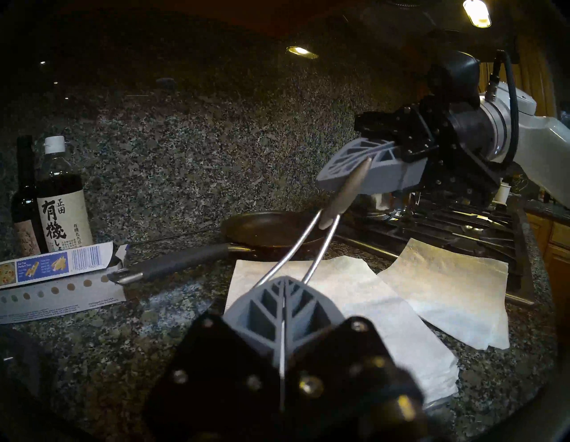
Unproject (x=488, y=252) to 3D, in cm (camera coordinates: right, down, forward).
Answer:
(40.1, 6.0, 36.3)

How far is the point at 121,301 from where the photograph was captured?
0.24m

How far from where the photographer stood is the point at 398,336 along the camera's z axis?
0.15 metres

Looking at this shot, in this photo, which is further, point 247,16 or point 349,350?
point 247,16

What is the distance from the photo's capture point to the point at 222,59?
410mm

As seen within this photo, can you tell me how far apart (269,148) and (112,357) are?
1.655ft

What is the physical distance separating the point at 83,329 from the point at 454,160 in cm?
38.1

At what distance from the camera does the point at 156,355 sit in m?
0.17

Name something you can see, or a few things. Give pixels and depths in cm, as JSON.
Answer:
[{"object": "dark frying pan", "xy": [267, 228], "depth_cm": 46.7}]

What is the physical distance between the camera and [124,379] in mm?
144

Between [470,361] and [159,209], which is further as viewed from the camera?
[159,209]

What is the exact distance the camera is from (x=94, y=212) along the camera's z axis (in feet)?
1.11

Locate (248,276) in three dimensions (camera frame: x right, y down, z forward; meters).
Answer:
(-0.038, 0.058, 0.229)

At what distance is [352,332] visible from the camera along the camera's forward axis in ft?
0.20

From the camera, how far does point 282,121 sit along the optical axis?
1.791 ft

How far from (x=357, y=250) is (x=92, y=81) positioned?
560 mm

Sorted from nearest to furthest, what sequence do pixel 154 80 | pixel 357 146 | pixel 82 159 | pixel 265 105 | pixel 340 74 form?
pixel 357 146
pixel 82 159
pixel 154 80
pixel 265 105
pixel 340 74

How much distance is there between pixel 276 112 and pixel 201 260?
1.413 ft
